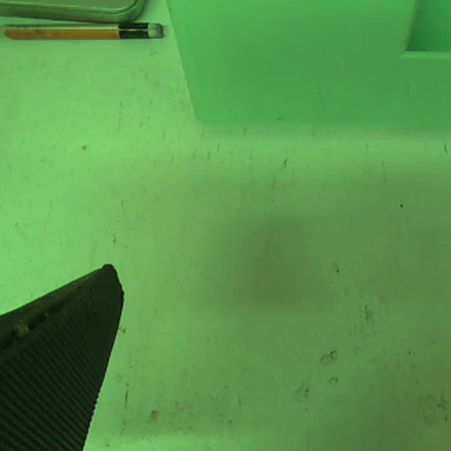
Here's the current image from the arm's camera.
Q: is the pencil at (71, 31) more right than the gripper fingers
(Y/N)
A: N
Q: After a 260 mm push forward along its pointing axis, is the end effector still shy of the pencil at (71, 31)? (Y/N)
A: N
